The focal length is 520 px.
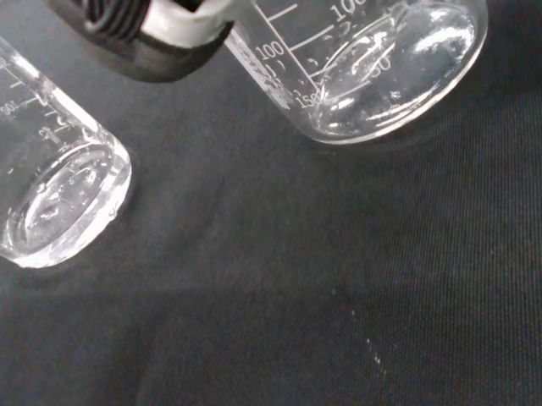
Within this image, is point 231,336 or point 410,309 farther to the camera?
point 231,336

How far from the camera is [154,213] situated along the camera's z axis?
0.609 ft

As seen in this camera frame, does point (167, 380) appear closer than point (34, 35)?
Yes

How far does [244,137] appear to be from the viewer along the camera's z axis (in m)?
0.185

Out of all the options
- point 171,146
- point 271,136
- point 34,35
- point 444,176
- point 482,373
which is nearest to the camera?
point 482,373

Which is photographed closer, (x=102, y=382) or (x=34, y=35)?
(x=102, y=382)

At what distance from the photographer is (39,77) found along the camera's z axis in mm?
183

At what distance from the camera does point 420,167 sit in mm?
137

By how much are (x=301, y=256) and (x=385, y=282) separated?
2.6 centimetres

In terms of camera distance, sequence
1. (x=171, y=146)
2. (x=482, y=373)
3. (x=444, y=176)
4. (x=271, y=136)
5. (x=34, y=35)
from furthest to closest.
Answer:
(x=34, y=35)
(x=171, y=146)
(x=271, y=136)
(x=444, y=176)
(x=482, y=373)

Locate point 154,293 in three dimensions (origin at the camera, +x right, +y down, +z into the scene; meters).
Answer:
(-0.037, 0.028, 0.161)

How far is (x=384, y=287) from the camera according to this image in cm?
12.1

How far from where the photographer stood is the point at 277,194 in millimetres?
159

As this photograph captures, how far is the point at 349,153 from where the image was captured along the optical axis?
15.3 centimetres

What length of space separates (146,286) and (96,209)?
4.7 centimetres

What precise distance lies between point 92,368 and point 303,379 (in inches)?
2.82

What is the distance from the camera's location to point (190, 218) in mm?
173

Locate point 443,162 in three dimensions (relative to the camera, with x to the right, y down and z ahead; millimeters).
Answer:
(44, -11, 134)

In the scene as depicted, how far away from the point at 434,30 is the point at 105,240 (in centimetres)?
13.1

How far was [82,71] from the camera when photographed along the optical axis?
0.302m

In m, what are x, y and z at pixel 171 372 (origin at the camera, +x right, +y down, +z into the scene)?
(-0.027, 0.045, 0.139)

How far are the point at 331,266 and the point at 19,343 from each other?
0.388ft

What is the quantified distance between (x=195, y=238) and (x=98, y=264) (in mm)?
42
